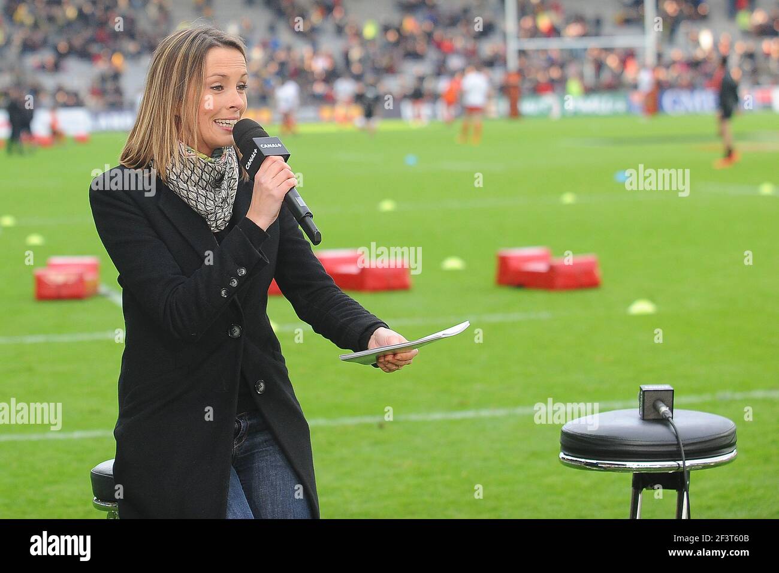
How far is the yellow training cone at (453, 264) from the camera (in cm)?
1283.6
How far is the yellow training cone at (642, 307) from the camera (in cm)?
1018.0
